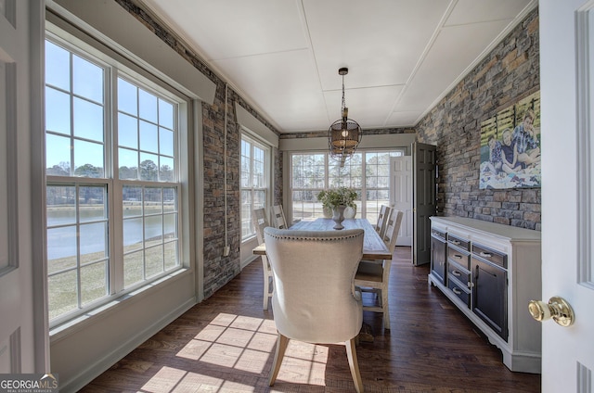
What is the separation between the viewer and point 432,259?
3145 mm

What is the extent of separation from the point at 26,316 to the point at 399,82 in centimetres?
385

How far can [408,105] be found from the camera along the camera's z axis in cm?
414

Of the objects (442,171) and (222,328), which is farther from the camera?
(442,171)

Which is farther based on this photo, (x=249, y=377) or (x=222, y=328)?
(x=222, y=328)

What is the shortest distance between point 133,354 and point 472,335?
2.76m

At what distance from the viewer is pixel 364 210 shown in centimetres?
570

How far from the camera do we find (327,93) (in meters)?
3.62

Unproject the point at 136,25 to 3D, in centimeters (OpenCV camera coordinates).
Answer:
(-120, -128, 181)

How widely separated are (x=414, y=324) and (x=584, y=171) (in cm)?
216

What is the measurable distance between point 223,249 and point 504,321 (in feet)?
9.34

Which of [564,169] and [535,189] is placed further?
[535,189]

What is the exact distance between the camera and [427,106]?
13.8 feet

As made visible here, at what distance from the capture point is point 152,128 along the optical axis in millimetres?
2260

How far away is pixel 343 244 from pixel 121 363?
6.03ft

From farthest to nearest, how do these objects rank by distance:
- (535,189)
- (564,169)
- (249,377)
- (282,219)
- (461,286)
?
1. (282,219)
2. (461,286)
3. (535,189)
4. (249,377)
5. (564,169)

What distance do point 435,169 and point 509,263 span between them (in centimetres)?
267

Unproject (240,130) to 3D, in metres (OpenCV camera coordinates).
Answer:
(-0.86, -1.02, 3.73)

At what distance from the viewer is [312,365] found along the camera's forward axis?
5.69 ft

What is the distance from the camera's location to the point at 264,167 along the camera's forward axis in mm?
5277

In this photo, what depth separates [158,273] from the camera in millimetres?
2279

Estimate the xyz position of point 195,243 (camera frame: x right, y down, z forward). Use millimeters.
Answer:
(-1109, 511, 2641)

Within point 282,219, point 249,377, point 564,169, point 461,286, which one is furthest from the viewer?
point 282,219
